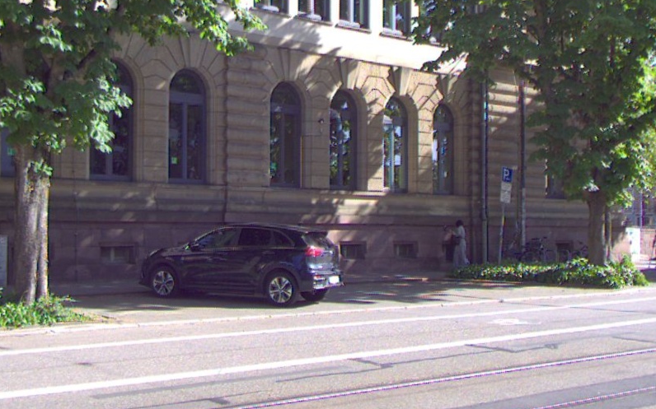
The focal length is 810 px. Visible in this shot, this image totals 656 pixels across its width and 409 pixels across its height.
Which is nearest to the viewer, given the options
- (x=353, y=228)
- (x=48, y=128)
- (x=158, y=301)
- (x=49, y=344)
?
(x=49, y=344)

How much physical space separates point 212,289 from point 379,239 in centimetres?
905

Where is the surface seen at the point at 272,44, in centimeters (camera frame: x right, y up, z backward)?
(-161, 435, -2295)

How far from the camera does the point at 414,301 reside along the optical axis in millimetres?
16452

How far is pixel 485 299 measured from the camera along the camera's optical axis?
17.5 metres

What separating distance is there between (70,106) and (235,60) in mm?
9743

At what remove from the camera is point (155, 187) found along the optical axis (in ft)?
66.9

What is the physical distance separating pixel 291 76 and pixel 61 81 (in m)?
12.1

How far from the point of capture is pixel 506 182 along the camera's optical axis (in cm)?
2422

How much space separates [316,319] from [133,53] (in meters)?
10.1

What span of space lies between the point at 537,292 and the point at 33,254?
11799 mm

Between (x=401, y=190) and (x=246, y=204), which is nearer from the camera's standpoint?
(x=246, y=204)

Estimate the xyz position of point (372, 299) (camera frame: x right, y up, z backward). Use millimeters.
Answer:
(834, -1815, -16404)

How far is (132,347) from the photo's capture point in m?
9.53

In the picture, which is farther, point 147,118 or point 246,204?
point 246,204

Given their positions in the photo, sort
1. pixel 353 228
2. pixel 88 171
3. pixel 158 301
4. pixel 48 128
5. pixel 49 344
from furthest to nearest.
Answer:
pixel 353 228 > pixel 88 171 > pixel 158 301 > pixel 48 128 > pixel 49 344

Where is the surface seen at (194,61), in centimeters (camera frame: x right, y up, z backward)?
(-353, 365, -2127)

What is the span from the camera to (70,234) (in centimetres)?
1859

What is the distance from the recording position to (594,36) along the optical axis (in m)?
21.2

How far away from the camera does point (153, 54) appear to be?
20.5m

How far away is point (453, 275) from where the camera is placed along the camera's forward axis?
76.7 feet

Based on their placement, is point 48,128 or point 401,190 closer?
point 48,128

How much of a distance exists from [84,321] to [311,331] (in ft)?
11.5
